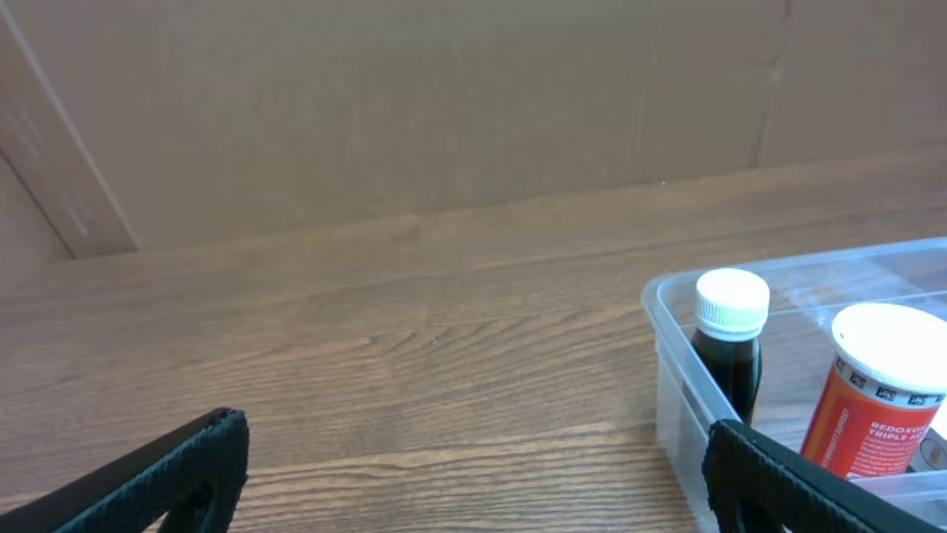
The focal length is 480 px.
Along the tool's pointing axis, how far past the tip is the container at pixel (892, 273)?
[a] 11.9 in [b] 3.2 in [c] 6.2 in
c
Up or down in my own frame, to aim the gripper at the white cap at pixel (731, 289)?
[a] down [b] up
a
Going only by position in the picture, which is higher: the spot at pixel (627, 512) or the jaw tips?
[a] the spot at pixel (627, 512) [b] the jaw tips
b
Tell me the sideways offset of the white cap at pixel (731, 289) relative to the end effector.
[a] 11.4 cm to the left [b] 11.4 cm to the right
b
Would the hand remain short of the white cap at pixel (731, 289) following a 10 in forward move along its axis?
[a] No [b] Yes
a
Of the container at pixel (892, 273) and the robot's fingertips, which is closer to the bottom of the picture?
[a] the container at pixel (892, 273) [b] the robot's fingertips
b
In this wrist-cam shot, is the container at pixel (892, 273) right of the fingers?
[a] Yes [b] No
a
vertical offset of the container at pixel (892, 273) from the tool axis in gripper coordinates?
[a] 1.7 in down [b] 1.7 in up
a
